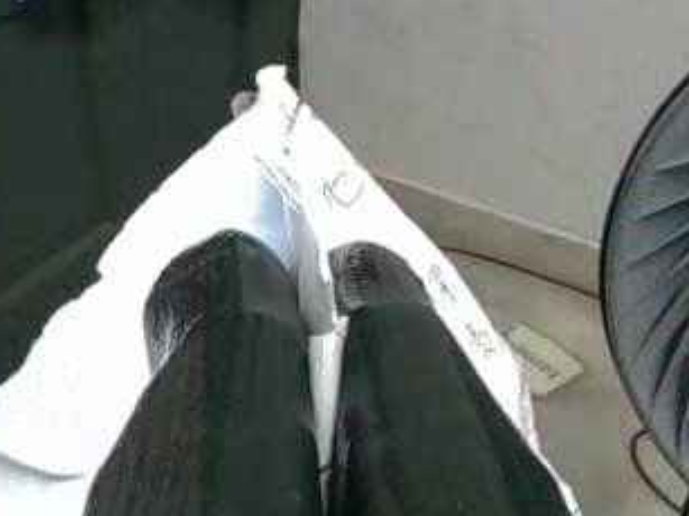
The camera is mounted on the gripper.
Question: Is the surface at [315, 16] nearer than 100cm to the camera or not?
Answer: No

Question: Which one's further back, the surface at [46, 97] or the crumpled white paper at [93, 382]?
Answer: Farther: the surface at [46, 97]

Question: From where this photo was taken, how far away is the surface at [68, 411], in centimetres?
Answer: Somewhere near 10.3cm.

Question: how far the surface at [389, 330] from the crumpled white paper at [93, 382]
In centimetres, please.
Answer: Approximately 4.2cm.

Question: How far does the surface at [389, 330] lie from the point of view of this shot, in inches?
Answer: The camera is 3.2in from the surface at [389, 330].

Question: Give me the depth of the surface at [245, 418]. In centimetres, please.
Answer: The camera is 6.5cm from the surface at [245, 418].

